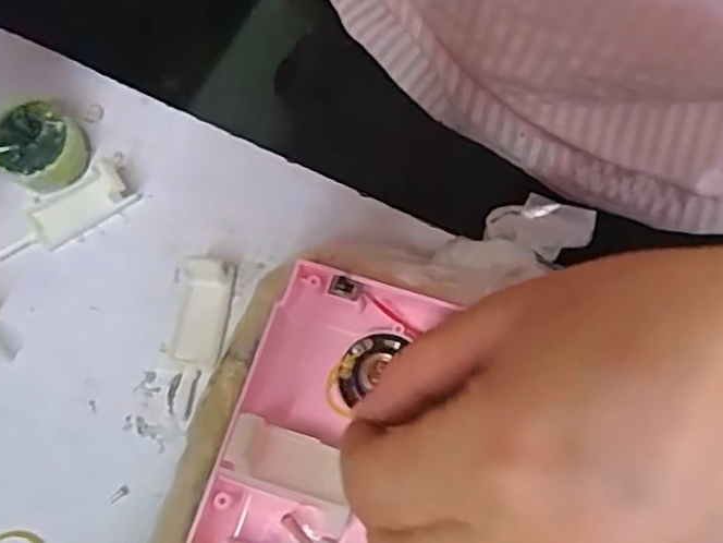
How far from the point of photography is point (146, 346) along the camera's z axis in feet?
0.916

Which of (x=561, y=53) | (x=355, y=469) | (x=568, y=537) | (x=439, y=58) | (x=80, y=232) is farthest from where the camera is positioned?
(x=439, y=58)

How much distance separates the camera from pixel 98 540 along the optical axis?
10.19 inches

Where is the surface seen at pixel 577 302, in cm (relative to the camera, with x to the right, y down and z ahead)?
(5.1, 0.7, 17.1)

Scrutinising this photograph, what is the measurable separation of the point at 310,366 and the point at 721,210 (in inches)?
8.14

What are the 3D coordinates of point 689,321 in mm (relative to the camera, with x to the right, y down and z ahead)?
(74, 11, 160)

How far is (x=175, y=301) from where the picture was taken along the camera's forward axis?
0.933 feet

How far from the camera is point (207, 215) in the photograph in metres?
0.296

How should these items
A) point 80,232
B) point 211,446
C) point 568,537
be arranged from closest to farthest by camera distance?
point 568,537 < point 211,446 < point 80,232

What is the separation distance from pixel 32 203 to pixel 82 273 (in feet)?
0.120

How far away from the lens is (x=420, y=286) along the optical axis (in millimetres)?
245

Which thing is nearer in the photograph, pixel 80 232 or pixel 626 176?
pixel 80 232

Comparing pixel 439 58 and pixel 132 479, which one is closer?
pixel 132 479

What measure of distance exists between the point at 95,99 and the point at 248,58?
89.6cm

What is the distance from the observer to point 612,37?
230 millimetres

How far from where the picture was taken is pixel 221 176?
301 millimetres

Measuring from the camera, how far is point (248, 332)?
0.777 ft

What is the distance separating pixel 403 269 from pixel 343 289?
26 mm

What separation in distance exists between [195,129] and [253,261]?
0.215ft

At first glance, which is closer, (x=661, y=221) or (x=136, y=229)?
(x=136, y=229)

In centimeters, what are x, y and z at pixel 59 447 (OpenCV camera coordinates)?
(-11.1, 6.5, 27.0)

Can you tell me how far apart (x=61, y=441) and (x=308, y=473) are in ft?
0.336

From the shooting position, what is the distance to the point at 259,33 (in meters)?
1.166
